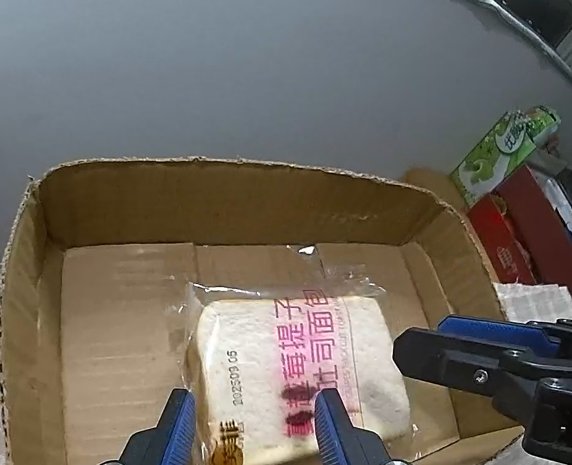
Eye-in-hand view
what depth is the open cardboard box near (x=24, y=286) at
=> 0.132 m.
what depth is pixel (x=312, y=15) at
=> 0.493 m.
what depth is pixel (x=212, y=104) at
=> 0.589 m.
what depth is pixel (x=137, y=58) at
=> 0.477 m.
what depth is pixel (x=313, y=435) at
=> 0.150 m.
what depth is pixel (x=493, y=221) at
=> 0.769 m.
